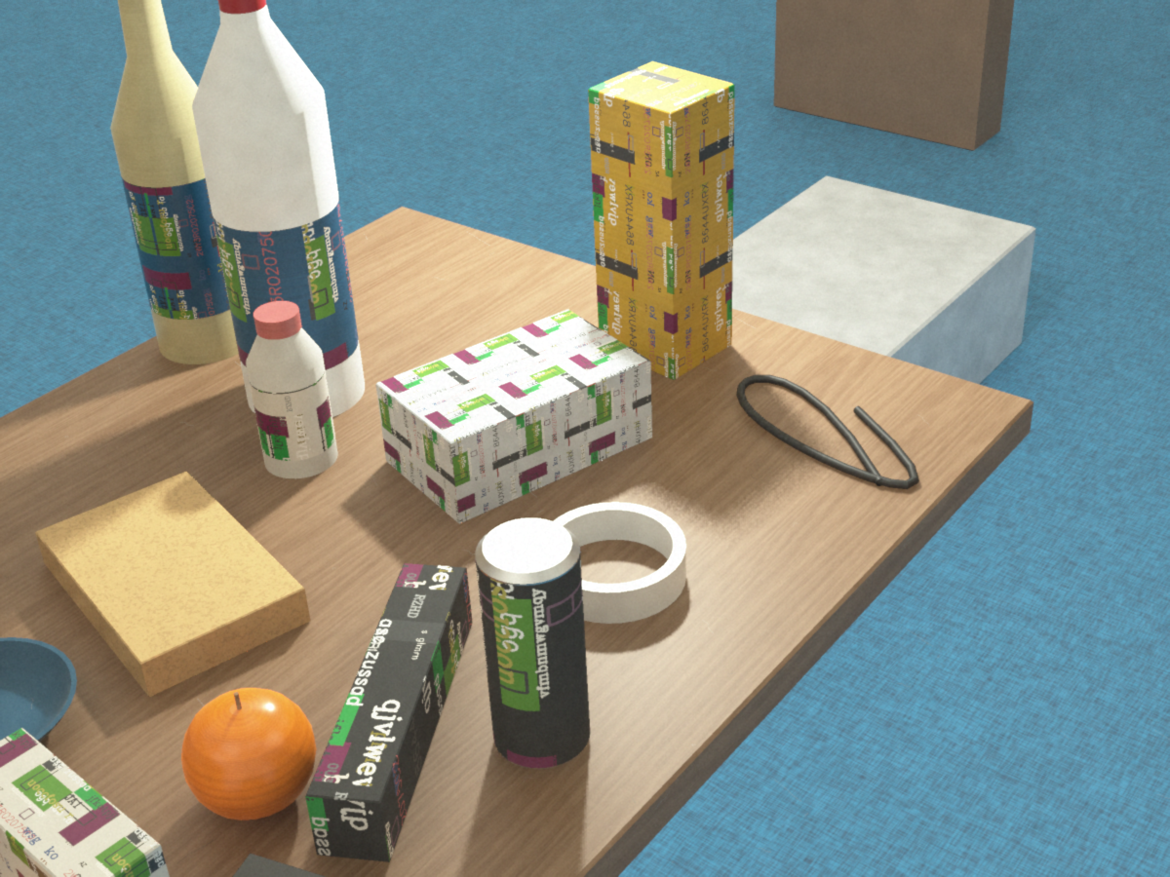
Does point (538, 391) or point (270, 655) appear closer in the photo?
point (270, 655)

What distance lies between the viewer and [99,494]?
107.1 centimetres

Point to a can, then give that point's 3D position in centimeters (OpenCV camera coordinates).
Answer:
[534,641], at (-2.5, 10.2, 78.0)

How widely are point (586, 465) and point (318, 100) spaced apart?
0.305m

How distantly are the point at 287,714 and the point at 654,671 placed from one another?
0.217 metres

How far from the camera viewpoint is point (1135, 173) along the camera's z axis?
313.6cm

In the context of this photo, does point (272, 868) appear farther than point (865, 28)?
No

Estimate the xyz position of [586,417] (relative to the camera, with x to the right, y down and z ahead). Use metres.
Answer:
(0.001, -0.014, 1.052)

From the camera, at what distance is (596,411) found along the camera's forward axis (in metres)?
1.055

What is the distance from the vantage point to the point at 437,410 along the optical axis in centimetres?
102.1

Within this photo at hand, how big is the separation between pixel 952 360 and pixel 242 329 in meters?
1.481

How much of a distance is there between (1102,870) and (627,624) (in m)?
0.962

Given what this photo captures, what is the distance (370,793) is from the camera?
76.5cm

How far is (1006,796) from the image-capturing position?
175.1 cm

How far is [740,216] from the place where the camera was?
9.996ft

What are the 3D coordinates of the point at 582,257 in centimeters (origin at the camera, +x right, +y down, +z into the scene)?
(-0.5, -34.1, 292.7)

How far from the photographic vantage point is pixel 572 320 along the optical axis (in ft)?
3.663

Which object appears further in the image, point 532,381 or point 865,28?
point 865,28
